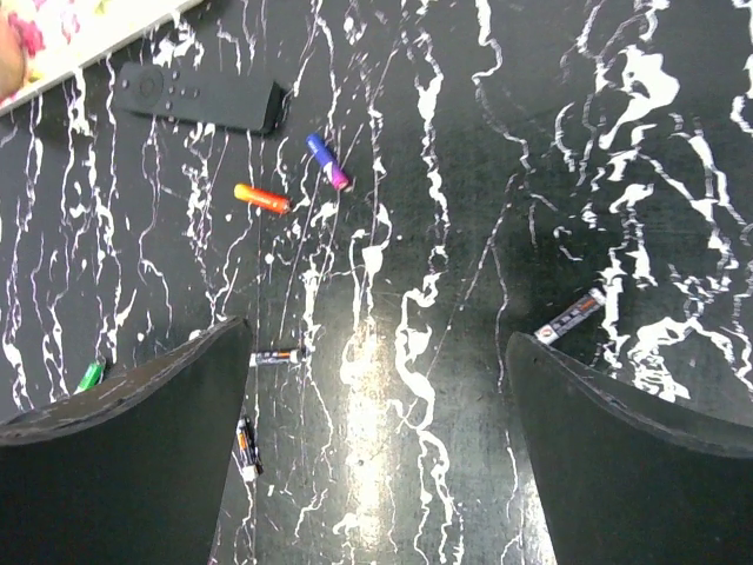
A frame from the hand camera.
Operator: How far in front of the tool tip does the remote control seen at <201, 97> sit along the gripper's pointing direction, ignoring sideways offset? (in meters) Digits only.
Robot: 0.253
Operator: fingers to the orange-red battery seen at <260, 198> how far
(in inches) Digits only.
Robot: 8.4
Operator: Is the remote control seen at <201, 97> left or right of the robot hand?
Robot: left
